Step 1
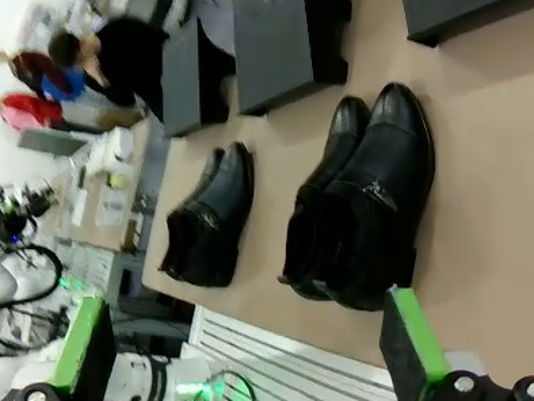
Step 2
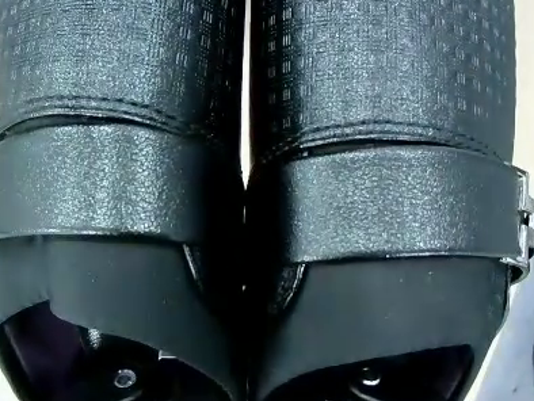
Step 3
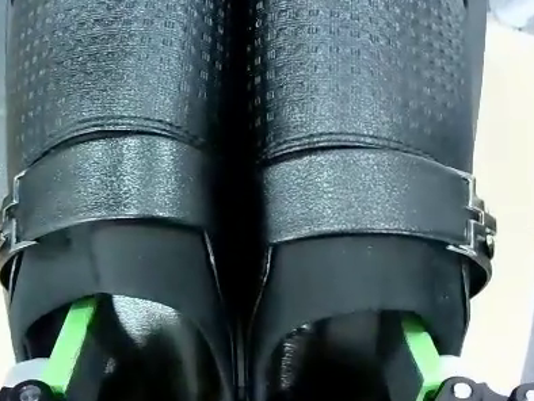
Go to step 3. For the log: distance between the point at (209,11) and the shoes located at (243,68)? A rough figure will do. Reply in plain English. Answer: The distance of the point at (209,11) from the shoes located at (243,68) is about 2 cm.
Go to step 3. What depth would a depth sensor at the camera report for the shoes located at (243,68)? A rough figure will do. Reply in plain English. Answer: The shoes located at (243,68) is at a depth of 14 cm.
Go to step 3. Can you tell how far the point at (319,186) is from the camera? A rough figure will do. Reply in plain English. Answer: The camera sees the point at (319,186) at a depth of 12 cm.
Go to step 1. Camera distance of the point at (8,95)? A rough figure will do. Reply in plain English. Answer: The point at (8,95) lies at roughly 429 cm from the camera.
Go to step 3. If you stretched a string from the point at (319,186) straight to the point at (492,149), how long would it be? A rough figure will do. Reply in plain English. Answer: The estimated distance from the point at (492,149) to the point at (319,186) is 22 cm.
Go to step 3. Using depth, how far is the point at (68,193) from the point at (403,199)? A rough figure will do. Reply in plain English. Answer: distance from the point at (68,193) to the point at (403,199) is roughly 8 cm
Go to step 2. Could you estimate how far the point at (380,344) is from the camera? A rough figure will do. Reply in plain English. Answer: The estimated depth of the point at (380,344) from the camera is 10 cm.
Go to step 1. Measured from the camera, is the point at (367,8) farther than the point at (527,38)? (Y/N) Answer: Y.
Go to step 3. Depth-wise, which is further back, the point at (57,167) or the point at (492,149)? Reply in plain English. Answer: Of the point at (57,167) and the point at (492,149), the one with the larger depth is the point at (492,149).
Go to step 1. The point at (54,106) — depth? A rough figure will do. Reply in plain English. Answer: The point at (54,106) sits 461 cm from the camera.
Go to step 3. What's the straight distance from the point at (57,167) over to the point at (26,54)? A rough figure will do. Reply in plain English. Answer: Going straight from the point at (57,167) to the point at (26,54) covers 4 cm.
